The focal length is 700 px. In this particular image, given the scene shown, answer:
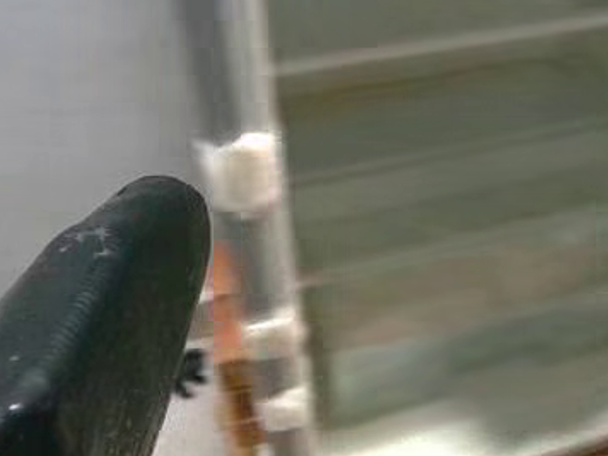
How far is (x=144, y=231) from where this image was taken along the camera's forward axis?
0.081 metres

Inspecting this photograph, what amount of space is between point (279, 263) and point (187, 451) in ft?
2.072

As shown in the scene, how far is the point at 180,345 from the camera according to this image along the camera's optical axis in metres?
0.096

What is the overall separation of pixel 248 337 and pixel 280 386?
55mm

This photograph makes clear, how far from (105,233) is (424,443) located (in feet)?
2.011

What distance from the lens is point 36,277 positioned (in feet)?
0.234

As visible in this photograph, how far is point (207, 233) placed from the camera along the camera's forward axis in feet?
0.348

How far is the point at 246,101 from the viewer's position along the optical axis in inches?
11.63

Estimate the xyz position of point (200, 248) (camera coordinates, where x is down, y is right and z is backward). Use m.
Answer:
(0.003, -0.015, -0.102)

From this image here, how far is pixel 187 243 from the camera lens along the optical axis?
0.311 ft

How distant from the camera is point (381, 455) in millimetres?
638

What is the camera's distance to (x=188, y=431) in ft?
3.098

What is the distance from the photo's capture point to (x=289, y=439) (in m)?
0.491

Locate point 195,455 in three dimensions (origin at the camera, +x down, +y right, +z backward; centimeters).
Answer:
(29.0, -13.6, -92.2)

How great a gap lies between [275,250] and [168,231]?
0.899 ft

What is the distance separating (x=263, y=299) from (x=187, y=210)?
0.291m

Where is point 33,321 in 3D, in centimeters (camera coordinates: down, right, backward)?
(0.8, -2.4, -6.5)
